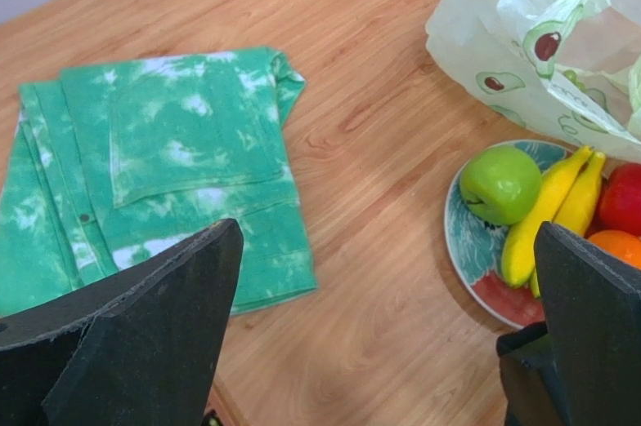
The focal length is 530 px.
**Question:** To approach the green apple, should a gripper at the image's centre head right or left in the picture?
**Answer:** right

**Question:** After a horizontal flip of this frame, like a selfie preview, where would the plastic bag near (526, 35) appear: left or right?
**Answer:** left

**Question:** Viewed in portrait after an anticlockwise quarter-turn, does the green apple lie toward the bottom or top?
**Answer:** top

